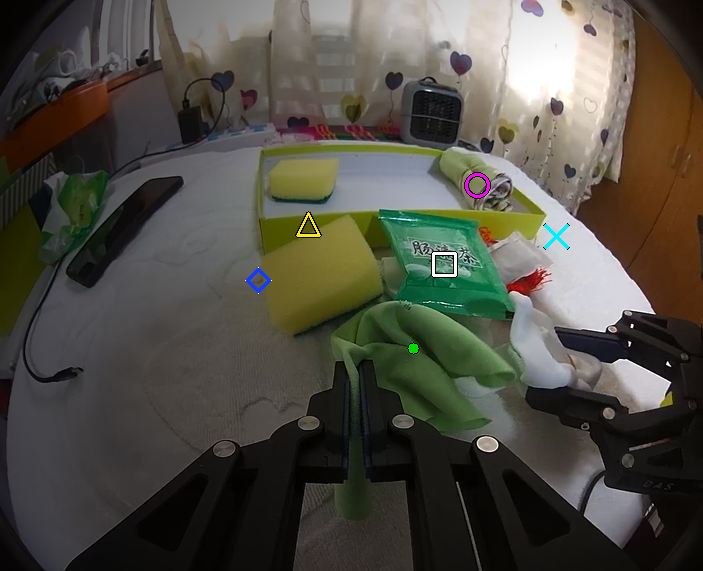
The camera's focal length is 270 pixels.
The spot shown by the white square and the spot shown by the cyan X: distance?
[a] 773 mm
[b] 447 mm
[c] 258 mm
c
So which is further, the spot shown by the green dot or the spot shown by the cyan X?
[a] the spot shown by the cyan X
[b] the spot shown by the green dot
a
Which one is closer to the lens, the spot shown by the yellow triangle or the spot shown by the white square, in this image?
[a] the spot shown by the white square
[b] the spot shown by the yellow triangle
a
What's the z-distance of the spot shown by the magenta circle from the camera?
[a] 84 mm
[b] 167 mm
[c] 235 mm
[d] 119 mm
c
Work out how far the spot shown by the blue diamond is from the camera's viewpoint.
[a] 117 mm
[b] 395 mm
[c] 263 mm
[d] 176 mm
d
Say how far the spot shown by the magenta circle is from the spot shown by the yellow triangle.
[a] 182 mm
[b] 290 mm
a
